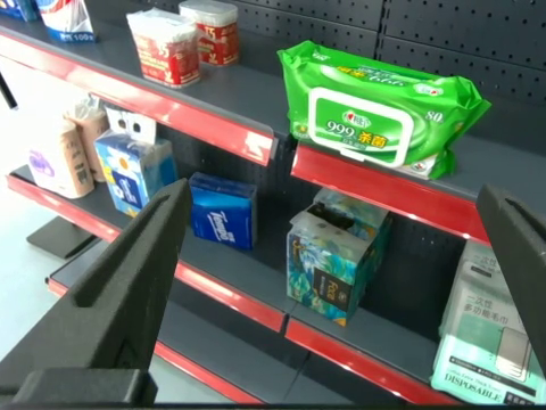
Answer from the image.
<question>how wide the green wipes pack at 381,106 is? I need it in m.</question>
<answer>0.104</answer>
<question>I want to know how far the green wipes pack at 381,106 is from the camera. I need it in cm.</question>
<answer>36.8</answer>
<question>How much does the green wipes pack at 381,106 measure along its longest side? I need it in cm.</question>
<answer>19.3</answer>
